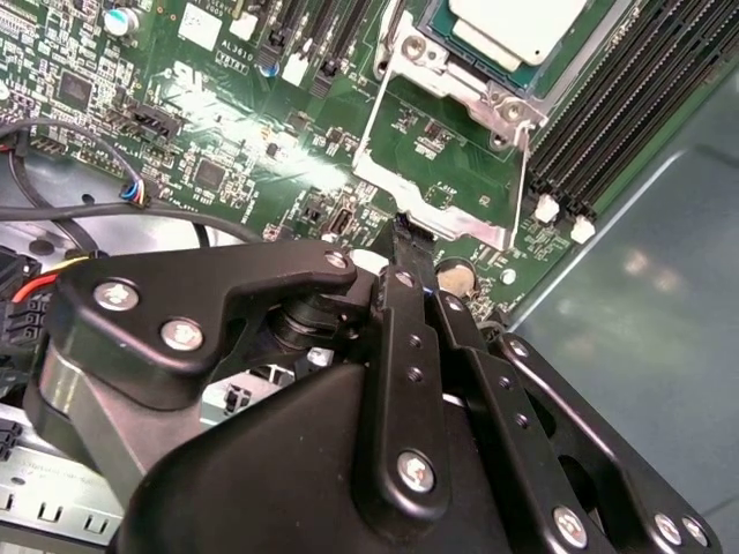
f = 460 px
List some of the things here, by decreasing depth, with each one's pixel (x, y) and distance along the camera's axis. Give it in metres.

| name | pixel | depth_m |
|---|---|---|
| black square chip | [208, 174] | 0.197 |
| green circuit board | [254, 148] | 0.192 |
| black square chip | [298, 122] | 0.185 |
| black square chip | [74, 91] | 0.178 |
| black memory slot | [646, 79] | 0.177 |
| black memory slot | [677, 67] | 0.174 |
| black memory slot | [714, 59] | 0.173 |
| black expansion slot | [673, 49] | 0.171 |
| black memory slot | [641, 32] | 0.168 |
| black expansion slot | [286, 23] | 0.162 |
| black expansion slot | [325, 77] | 0.161 |
| silver capacitor | [119, 22] | 0.158 |

